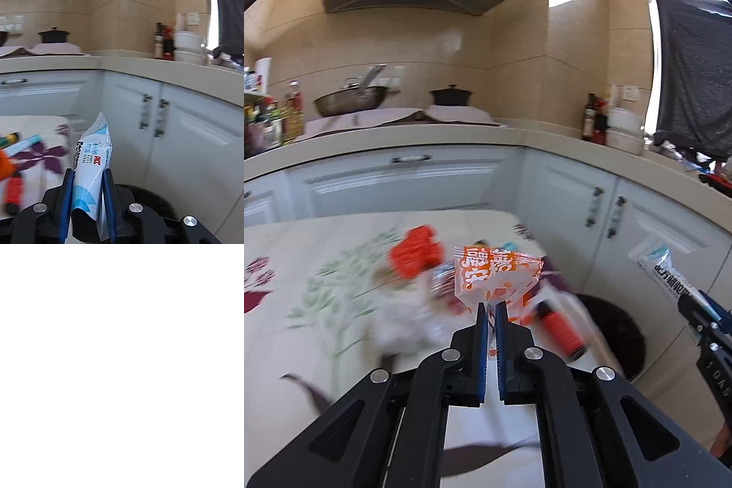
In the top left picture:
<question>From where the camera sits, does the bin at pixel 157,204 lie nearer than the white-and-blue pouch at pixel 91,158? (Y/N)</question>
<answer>N</answer>
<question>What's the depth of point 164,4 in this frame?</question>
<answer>96.4 centimetres</answer>
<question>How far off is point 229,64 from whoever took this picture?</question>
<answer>77.1 centimetres</answer>
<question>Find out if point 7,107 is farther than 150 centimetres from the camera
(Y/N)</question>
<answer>N</answer>
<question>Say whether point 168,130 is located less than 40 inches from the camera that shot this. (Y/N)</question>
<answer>Y</answer>
